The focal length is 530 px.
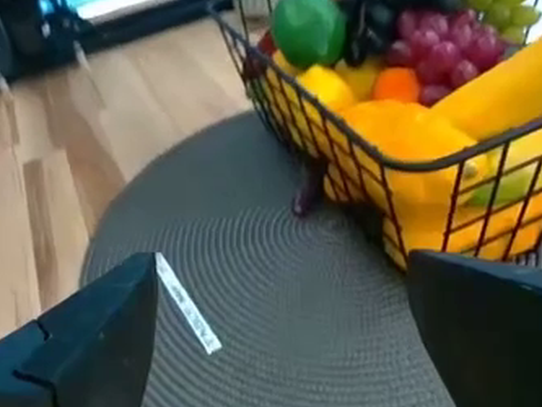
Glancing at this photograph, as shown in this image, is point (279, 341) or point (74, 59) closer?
point (279, 341)

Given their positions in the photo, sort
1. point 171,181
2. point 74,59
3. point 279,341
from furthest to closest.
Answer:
point 74,59, point 171,181, point 279,341

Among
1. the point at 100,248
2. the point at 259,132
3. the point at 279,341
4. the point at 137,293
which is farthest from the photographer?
the point at 259,132

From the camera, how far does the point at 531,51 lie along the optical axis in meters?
0.280

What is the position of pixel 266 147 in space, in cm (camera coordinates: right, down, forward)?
(-0.5, -5.1, 47.9)

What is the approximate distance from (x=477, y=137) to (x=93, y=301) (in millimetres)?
269

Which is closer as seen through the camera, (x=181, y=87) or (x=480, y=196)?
(x=480, y=196)

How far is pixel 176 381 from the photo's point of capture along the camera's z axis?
1.013 ft

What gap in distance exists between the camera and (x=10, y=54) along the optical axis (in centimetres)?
65.7

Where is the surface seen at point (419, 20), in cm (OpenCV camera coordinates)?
(10.0, -12.4, 36.0)

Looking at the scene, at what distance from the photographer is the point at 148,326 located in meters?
0.097

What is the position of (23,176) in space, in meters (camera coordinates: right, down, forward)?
(-0.239, -0.026, 0.494)

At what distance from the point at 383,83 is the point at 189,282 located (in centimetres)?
19.1

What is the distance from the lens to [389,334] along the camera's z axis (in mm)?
317

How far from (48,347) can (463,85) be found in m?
0.316

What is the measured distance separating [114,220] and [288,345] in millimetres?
189

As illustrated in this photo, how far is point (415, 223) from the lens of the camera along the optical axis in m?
0.306

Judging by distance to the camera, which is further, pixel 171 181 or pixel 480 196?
pixel 171 181

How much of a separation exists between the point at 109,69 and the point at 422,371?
0.532 m

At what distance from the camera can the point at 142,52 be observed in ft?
2.237

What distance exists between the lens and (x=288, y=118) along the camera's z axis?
15.23 inches

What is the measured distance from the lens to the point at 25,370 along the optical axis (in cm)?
6.0

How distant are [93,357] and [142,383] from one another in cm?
2.6
